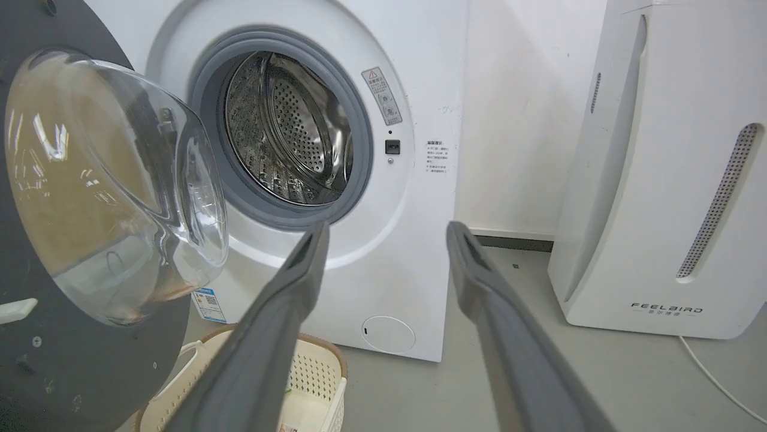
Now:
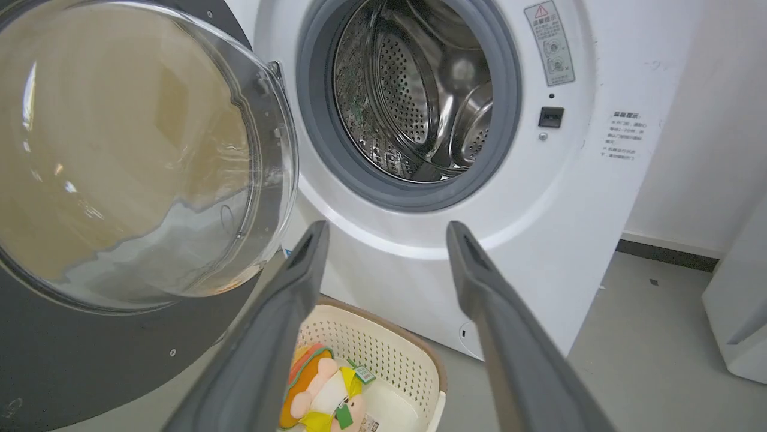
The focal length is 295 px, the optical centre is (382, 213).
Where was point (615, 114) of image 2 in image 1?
[428, 142]
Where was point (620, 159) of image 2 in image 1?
[438, 172]
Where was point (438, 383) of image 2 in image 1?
[340, 371]
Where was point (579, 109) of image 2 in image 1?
[408, 140]
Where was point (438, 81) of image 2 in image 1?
[327, 119]
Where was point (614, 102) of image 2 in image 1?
[426, 134]
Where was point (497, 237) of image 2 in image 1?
[372, 245]
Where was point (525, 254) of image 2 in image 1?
[396, 251]
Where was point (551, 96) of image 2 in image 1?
[390, 132]
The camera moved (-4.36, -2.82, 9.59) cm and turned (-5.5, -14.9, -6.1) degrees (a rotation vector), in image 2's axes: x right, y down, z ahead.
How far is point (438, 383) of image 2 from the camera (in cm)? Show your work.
Same point in image 1: (340, 371)
Lens distortion: small
Without the rotation = (340, 371) rotated by (5.5, 14.9, 6.1) degrees = (403, 334)
Parallax in y = 334 - 383 = -49 px
Pixels from centre = 334 - 213 = 121 px
Depth = (focal length × move down - pixels from centre × move ahead) / parallax = (295 × (-2.82) - 121 × 9.59) / (-49) = (-831.9 - 1160.39) / (-49) = -1992.29 / (-49) = 40.7 cm
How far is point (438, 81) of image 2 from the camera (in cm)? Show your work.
Same point in image 1: (327, 119)
Lens distortion: small
Without the rotation = (327, 119) rotated by (5.5, 14.9, 6.1) degrees = (416, 86)
Parallax in x = 416 - 438 = -22 px
Pixels from centre = 416 - 382 = 34 px
Depth = (focal length × move right - pixels from centre × move ahead) / parallax = (295 × (-4.36) - 34 × 9.59) / (-22) = (-1286.2 - 326.06) / (-22) = -1612.26 / (-22) = 73.3 cm
